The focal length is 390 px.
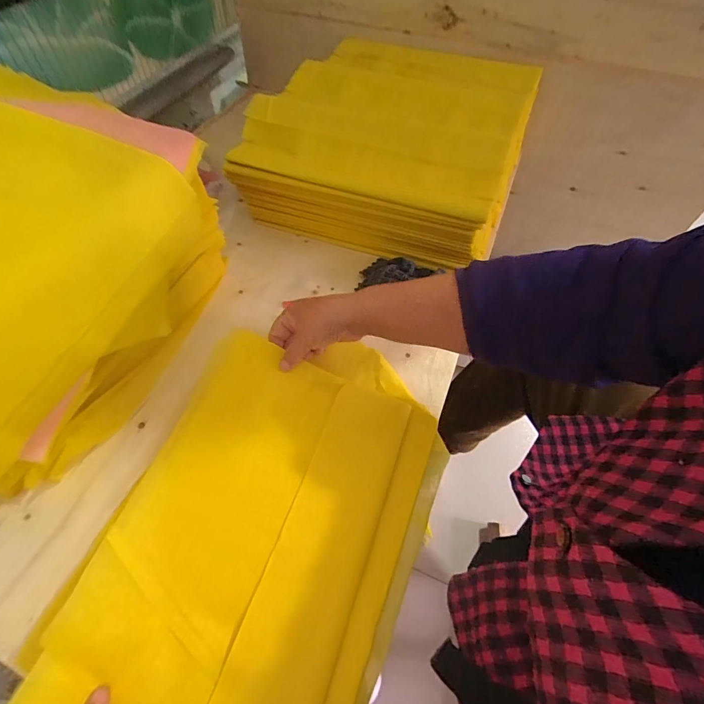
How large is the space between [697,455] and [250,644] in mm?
351

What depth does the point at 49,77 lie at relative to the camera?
51.1 cm

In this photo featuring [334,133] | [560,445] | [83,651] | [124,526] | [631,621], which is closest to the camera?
[631,621]

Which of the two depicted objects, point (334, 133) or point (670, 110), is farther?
point (670, 110)

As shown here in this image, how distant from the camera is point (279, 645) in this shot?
334mm

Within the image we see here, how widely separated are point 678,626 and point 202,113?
111.1 cm

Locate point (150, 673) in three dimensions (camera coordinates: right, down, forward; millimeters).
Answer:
(-159, 253, 310)

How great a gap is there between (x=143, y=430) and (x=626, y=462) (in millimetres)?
458

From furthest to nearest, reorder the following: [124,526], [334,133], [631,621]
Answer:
[334,133], [124,526], [631,621]

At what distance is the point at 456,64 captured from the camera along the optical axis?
0.669 m

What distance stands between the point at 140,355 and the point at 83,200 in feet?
0.635

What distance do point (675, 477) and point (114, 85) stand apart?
33.01 inches

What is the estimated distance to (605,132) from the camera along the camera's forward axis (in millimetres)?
719

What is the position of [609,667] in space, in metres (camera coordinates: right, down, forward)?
(0.125, 0.153, 0.197)

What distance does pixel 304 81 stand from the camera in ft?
2.002

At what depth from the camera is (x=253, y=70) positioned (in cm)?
92.9

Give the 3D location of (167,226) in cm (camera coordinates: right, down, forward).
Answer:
(-18.3, -12.5, 37.6)

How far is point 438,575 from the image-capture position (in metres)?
0.743

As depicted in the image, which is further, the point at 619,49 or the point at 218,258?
the point at 619,49

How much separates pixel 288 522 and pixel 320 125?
513 mm

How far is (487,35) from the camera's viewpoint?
0.700 m

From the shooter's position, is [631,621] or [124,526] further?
[124,526]

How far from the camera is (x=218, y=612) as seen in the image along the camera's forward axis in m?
0.343
